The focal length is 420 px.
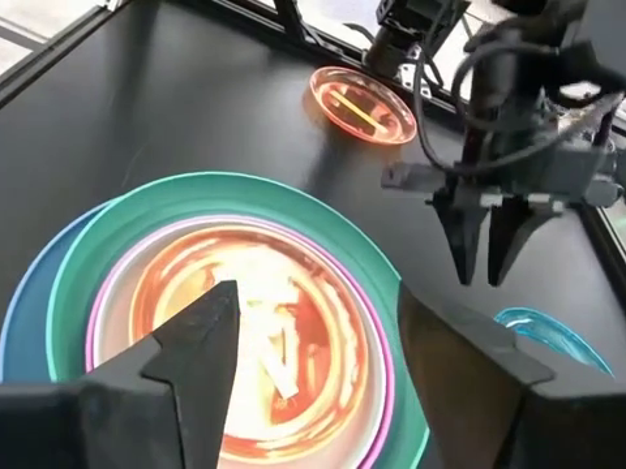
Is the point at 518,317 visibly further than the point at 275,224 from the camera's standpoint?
Yes

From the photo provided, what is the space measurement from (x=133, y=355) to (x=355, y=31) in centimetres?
75.8

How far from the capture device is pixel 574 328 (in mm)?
482

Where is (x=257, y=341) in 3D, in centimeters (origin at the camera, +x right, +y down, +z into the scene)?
(-3.7, 7.1, 27.6)

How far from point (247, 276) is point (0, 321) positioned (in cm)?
15.6

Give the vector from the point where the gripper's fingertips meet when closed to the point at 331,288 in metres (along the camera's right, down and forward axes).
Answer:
(0.012, 0.022, 0.212)

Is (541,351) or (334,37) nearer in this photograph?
(541,351)

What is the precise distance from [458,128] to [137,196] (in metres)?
0.536

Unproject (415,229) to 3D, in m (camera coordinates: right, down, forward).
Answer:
(0.110, -0.005, 0.471)

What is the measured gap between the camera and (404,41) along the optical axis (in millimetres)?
608

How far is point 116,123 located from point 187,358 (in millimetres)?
382

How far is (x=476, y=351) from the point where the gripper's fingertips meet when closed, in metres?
0.045

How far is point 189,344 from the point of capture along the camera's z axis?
69mm

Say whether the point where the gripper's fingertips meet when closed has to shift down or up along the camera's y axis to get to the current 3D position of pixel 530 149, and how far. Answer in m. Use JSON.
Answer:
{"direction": "up", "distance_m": 0.080}

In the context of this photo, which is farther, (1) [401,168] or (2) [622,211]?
(2) [622,211]

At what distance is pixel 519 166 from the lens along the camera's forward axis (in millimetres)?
325

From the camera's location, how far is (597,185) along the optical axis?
13.50 inches

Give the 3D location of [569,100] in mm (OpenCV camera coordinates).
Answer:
(176, -92, 305)

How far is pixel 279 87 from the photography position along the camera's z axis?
54.2 centimetres

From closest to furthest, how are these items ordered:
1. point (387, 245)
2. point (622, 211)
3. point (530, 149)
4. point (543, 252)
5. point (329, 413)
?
point (329, 413), point (530, 149), point (387, 245), point (543, 252), point (622, 211)

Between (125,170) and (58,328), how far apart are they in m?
0.172

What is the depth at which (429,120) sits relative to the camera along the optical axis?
655mm

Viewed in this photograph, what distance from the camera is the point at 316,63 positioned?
24.72 inches

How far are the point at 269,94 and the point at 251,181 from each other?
0.229 metres

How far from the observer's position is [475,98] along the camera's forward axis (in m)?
0.343

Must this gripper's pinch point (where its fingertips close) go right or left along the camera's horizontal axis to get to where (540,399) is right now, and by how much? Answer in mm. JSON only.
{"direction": "right", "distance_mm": 29}

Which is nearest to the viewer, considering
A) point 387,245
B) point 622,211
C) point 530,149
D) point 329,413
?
point 329,413
